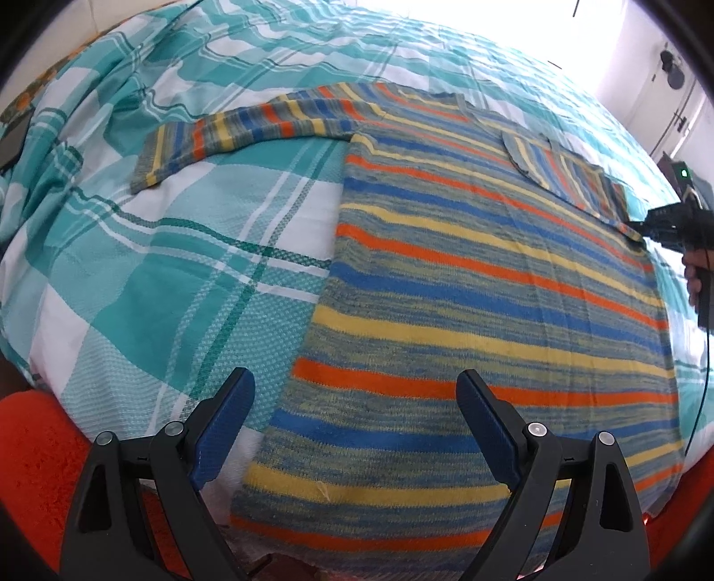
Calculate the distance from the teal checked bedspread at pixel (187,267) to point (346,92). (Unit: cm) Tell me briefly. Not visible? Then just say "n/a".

Roughly 27.2 centimetres.

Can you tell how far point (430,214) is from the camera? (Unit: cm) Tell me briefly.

I'd say 17.7 centimetres.

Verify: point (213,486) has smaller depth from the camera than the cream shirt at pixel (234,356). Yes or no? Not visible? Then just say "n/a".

n/a

